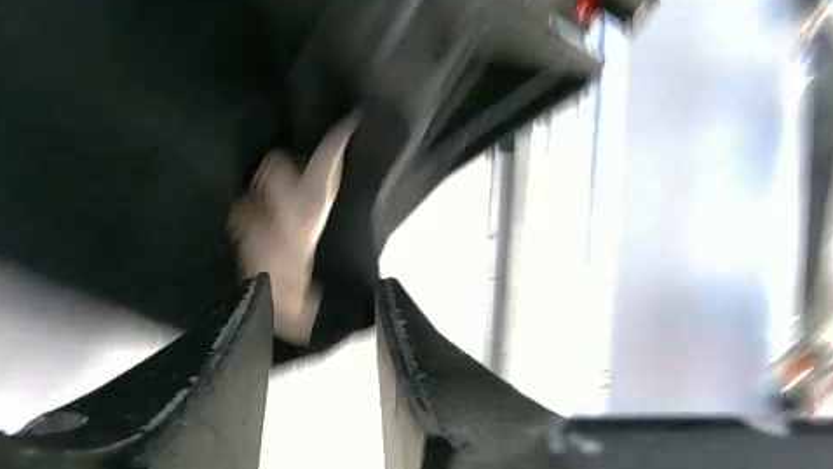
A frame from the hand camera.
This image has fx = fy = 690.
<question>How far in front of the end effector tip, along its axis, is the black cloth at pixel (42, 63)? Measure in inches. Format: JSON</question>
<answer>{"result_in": 1.6}</answer>
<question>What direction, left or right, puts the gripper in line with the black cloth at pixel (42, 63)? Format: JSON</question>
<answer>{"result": "left"}</answer>
